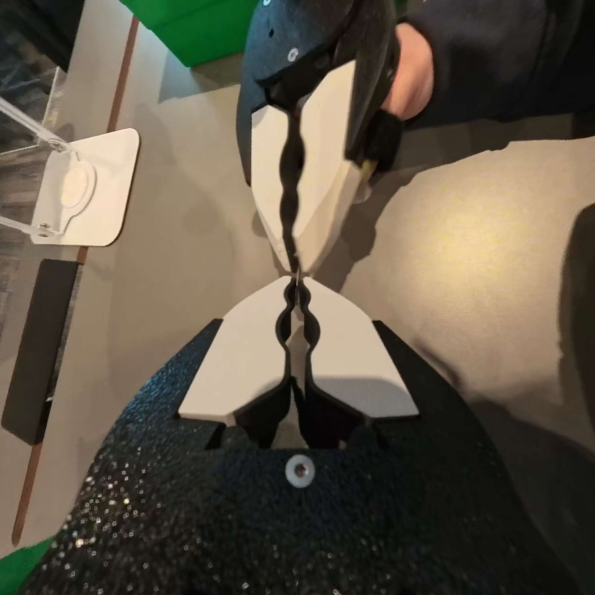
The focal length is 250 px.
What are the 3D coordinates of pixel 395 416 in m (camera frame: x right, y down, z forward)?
(0.025, 0.031, 0.064)

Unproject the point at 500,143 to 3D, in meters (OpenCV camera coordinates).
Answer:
(0.149, -0.113, 0.183)

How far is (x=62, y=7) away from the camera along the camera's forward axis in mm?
739

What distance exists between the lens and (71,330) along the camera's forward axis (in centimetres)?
33.9

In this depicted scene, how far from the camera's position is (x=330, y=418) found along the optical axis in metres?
0.071

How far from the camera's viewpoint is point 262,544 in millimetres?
41

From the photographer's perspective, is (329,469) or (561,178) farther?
(561,178)

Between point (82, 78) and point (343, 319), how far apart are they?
0.632 m

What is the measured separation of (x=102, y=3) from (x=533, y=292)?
2.483ft

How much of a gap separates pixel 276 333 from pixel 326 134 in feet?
0.310

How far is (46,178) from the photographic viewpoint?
1.351ft

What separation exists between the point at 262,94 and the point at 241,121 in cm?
2.0

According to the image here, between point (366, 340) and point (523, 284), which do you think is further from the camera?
point (523, 284)

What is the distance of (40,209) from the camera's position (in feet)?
1.334

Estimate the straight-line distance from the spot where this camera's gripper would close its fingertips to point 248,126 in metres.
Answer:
0.096

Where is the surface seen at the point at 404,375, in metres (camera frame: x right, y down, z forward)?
(0.032, 0.023, 0.075)

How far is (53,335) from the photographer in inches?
13.90

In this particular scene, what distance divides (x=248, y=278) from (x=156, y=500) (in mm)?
211

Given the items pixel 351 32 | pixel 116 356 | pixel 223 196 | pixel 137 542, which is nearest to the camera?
pixel 137 542

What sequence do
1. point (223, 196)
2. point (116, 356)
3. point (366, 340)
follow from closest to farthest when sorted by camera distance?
1. point (366, 340)
2. point (223, 196)
3. point (116, 356)

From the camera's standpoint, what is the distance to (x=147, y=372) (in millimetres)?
279

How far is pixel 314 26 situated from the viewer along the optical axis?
0.113 meters

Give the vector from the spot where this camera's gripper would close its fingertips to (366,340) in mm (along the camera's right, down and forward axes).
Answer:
(24, 24, -57)

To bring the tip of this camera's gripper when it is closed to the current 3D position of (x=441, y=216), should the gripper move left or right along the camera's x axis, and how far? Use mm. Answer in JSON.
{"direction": "right", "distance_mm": 110}

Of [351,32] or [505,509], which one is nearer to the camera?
[505,509]

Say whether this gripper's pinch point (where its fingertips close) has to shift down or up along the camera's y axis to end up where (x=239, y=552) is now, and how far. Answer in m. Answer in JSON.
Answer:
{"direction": "down", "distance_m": 0.050}

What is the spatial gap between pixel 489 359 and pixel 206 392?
18.4 cm
